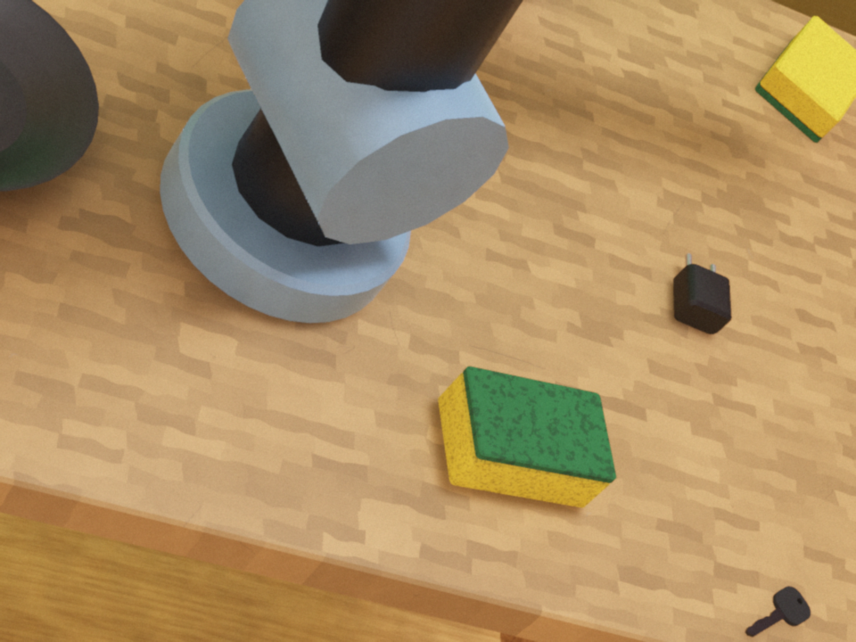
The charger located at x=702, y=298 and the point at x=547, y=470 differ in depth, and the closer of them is the point at x=547, y=470.
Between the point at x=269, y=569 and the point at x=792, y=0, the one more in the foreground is the point at x=269, y=569.
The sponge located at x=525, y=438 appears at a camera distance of 98.9 cm.
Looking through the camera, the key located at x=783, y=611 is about 105.8 cm away.
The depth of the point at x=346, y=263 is 99.7 cm.
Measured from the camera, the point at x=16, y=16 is 100.6 cm away.
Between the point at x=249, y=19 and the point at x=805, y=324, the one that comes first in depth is the point at x=249, y=19.
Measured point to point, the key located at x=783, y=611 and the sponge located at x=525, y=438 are 19.8 cm apart.
